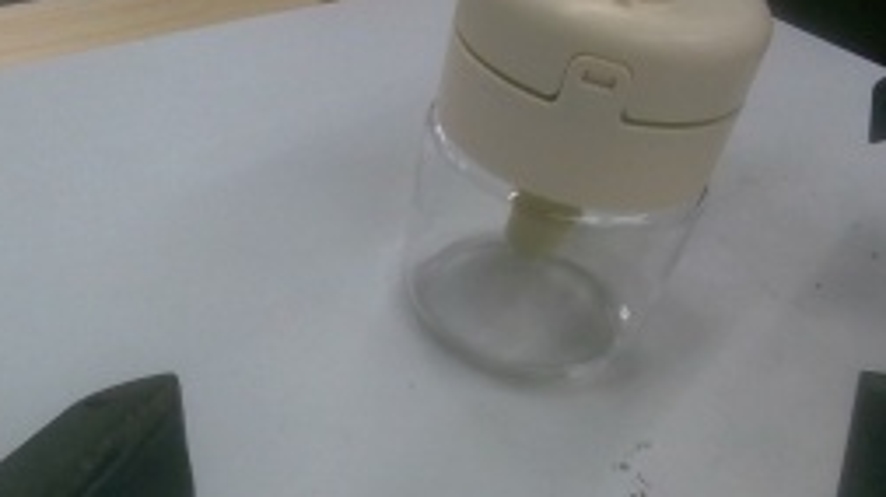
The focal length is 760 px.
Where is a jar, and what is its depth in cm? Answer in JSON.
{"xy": [579, 152], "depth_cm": 17.8}
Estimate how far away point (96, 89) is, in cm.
31.6
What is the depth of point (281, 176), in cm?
29.5
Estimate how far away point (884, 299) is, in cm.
30.8
